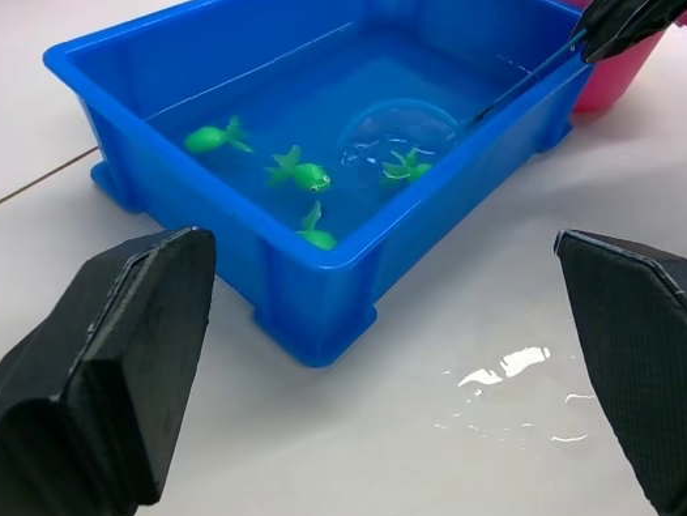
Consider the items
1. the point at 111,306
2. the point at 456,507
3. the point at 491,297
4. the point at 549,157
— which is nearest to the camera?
the point at 111,306

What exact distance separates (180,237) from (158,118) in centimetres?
24.6

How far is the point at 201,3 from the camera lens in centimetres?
28.3

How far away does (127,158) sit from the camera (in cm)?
25.0

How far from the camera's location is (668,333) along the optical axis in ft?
0.218

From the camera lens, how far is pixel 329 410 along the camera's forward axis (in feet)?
0.745

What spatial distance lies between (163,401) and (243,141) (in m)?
0.258

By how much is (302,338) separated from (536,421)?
4.55 inches

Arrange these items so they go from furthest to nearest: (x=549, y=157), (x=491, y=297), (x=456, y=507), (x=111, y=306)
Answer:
(x=549, y=157), (x=491, y=297), (x=456, y=507), (x=111, y=306)

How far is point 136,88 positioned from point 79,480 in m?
0.265

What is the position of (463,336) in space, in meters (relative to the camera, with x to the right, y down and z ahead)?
(0.061, 0.040, 0.260)

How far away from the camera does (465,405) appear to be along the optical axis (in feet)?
0.773

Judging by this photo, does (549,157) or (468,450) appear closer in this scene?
(468,450)

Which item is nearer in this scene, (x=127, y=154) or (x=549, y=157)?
(x=127, y=154)

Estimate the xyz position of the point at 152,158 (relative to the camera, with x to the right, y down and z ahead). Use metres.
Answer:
(-0.082, -0.043, 0.223)

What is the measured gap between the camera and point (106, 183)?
0.939 feet

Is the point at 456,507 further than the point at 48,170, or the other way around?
the point at 48,170

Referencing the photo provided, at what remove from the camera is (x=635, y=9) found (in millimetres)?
241

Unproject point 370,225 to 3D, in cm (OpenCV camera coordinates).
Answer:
(1.0, -1.2, 19.5)

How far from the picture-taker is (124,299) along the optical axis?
6.5 centimetres

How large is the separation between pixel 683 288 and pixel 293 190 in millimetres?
236

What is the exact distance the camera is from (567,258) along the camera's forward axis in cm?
9.5

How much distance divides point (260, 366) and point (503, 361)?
119mm
